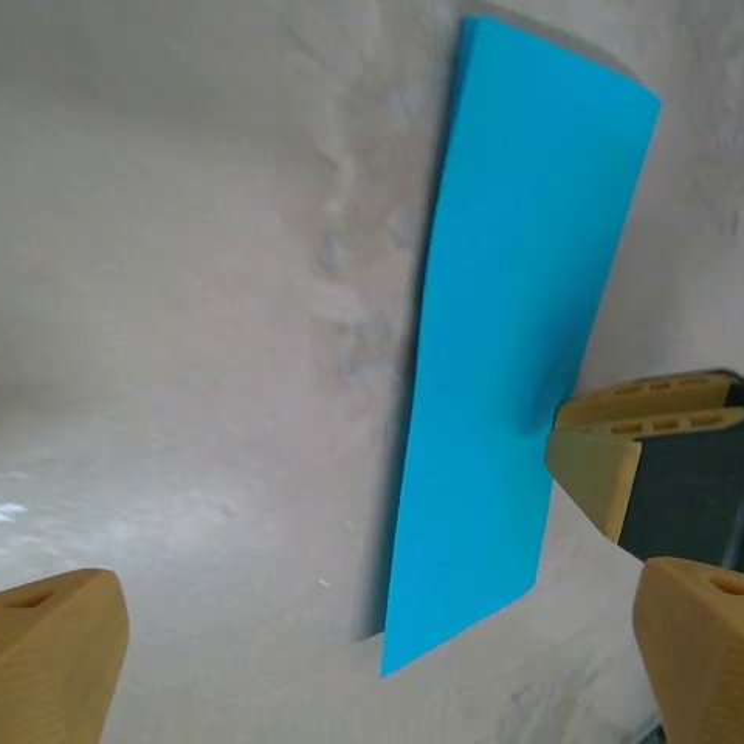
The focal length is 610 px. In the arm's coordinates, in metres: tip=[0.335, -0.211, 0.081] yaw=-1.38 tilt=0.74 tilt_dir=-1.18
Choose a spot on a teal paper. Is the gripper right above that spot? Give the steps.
Teal paper: at (552, 130)
Spot straight below the gripper: (189, 450)
Offset right in the image ~ 0.124 m
Offset up in the image ~ 0.074 m
Image right, in the arm's axes = (cos(yaw), sin(yaw)) = (cos(-1.38), sin(-1.38)) = (0.190, -0.982)
Image up, in the arm's axes = (-sin(yaw), cos(yaw)) = (0.982, 0.190)
Move = offset right * image right + offset up * image up = 0.124 * (0.190, -0.982) + 0.074 * (0.982, 0.190) = (0.096, -0.108) m
New position = tip + move = (0.335, -0.211) + (0.096, -0.108) = (0.431, -0.319) m
Distance to move = sqrt(0.096**2 + (-0.108)**2) = 0.144 m
Lined up (within 0.02 m)? 0.144 >= 0.02, so no
